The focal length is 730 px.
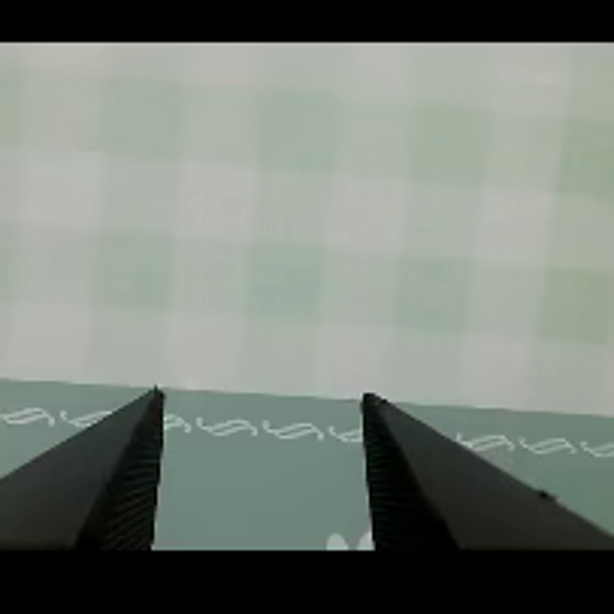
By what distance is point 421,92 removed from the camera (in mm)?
368

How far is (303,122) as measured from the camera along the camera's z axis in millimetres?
364

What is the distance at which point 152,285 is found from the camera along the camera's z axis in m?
0.364

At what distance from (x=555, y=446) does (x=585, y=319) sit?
2.76 inches

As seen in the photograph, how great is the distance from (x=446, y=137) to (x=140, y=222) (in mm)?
160

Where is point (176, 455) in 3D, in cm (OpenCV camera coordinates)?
(-6.7, 7.7, 37.3)

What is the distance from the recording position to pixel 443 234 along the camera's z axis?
14.83 inches

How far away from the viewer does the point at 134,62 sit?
0.354m

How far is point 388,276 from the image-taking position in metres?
0.376

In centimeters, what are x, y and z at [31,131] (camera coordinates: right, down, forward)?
(-13.5, -8.6, 35.2)

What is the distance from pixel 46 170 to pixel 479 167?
0.217 m

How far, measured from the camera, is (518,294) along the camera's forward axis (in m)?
0.385

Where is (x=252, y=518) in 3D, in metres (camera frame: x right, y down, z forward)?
(-0.029, 0.111, 0.380)

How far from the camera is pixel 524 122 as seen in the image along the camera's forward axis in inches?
14.74

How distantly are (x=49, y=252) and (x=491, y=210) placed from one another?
0.737ft

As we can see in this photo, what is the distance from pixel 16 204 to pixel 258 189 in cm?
12.0

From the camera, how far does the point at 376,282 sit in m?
0.376

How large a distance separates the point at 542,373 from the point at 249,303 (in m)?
0.160
